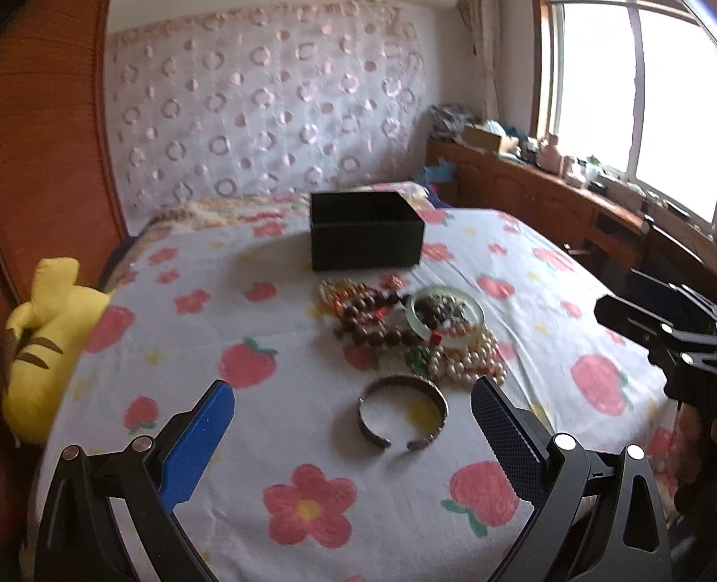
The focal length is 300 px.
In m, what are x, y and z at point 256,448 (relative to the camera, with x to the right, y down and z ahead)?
(-0.065, 0.101, 0.162)

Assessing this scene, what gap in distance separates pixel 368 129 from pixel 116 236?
179.7 cm

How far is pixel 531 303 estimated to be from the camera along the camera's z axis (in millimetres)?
297

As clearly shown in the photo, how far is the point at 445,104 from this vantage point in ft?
6.542

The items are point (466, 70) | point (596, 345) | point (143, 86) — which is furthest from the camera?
point (466, 70)

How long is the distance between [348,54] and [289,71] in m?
0.434

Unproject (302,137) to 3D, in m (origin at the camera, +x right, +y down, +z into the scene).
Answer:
(-0.394, -1.097, 1.876)

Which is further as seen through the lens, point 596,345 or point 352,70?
point 352,70

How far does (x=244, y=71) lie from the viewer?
4.770 ft

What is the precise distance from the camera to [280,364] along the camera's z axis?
0.728 ft

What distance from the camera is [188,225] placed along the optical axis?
3.447 feet

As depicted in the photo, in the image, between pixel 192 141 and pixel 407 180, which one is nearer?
pixel 192 141

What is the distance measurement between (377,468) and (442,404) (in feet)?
0.210

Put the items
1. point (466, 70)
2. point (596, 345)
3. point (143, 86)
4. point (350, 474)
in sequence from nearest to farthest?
point (350, 474) → point (596, 345) → point (143, 86) → point (466, 70)

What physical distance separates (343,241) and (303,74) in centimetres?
196.4

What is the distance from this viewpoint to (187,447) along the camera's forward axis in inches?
2.63

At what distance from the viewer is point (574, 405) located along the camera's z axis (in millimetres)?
184

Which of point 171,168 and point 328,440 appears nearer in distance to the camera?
point 328,440

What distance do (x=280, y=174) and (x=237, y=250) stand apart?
1.834 meters

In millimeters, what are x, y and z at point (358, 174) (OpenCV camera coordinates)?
(2, -895, 2152)

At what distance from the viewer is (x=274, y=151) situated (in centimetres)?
187.2

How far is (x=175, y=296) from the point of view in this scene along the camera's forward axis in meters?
0.290

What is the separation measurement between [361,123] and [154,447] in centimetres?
226.3
